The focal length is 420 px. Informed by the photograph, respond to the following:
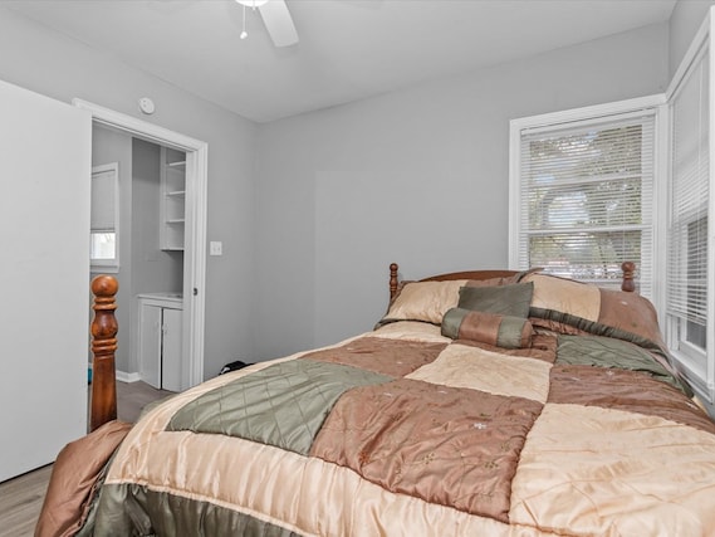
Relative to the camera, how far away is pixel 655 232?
2.47m

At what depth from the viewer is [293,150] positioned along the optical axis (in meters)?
3.76

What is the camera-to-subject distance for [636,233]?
2554 millimetres

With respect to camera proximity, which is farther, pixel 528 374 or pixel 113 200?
pixel 113 200

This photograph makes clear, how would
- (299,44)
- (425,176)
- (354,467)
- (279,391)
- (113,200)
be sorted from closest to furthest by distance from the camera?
(354,467) → (279,391) → (299,44) → (425,176) → (113,200)

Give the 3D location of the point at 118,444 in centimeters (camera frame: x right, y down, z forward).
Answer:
(-62, 46, 105)

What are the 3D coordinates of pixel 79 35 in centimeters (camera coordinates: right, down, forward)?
(-167, -140, 243)

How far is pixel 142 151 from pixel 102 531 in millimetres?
3777

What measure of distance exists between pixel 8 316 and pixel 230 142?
220cm

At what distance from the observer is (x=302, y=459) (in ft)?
2.85

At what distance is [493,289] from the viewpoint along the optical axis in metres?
2.33

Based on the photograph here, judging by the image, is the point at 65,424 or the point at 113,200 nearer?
the point at 65,424

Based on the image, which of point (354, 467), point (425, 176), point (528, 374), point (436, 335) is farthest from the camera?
point (425, 176)

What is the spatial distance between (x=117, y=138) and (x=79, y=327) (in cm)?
221

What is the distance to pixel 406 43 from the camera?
8.54ft

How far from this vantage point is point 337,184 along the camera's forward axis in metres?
3.51

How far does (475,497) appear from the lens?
72 cm

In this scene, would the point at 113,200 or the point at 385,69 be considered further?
the point at 113,200

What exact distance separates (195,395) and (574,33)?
284 cm

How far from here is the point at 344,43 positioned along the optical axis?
8.49ft

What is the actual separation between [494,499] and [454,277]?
7.27 feet

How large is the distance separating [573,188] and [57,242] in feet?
10.2

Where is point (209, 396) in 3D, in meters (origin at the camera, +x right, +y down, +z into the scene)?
(-0.40, 0.34, 1.10)
